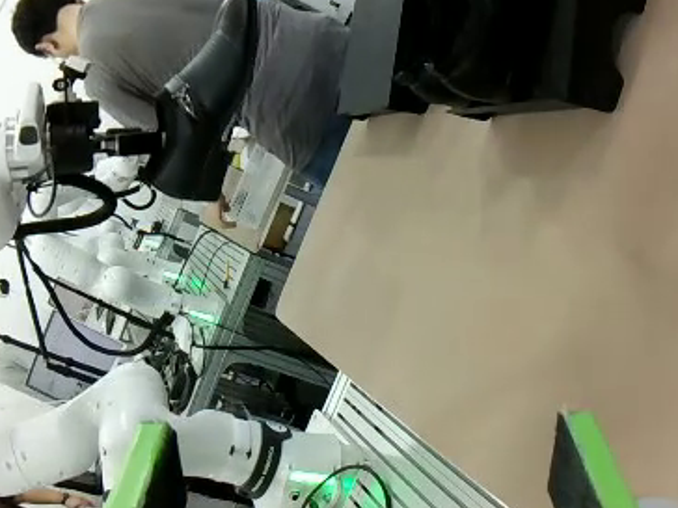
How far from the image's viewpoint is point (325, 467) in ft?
3.493

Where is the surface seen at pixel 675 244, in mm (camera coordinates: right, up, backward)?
(264, 7, -485)

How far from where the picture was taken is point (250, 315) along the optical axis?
2176mm

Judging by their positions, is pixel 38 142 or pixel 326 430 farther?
pixel 326 430

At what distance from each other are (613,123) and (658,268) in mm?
173

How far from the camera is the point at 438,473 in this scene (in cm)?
87.0

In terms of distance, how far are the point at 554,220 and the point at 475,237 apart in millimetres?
126

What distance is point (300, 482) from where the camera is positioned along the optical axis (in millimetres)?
1039

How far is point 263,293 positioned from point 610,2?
5.759ft

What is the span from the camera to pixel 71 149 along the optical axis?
30.73 inches

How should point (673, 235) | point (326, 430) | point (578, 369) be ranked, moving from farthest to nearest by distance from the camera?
point (326, 430)
point (578, 369)
point (673, 235)

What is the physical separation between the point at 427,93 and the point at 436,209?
6.38 inches

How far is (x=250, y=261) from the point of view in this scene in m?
2.091

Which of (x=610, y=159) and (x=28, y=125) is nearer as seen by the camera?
(x=610, y=159)

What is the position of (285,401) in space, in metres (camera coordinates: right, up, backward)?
(-0.208, -0.577, -2.598)

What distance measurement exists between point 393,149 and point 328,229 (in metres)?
0.195

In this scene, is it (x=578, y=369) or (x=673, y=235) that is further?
(x=578, y=369)

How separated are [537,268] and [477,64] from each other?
0.679 feet

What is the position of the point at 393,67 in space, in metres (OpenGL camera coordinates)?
(0.080, 0.271, -0.954)

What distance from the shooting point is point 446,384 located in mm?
695

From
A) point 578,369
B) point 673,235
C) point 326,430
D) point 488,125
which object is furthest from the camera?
point 326,430

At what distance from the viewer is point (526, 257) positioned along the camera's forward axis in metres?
0.655

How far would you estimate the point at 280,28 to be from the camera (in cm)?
145.1
